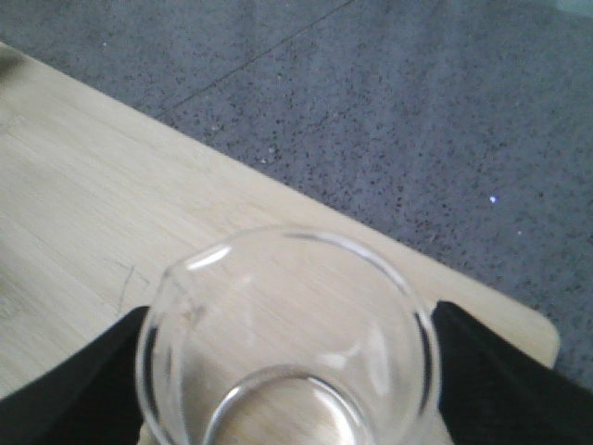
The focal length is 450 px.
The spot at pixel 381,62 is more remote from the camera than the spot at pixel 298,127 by 0.055 m.
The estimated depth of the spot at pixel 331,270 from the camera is 0.159 m.
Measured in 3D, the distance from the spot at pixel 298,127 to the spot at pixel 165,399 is 0.174 m.
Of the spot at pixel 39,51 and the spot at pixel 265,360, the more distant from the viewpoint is the spot at pixel 39,51.
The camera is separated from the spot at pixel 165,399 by 0.110 m.
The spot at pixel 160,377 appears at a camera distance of 0.106 m.
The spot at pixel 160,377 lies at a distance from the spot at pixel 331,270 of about 0.070 m.
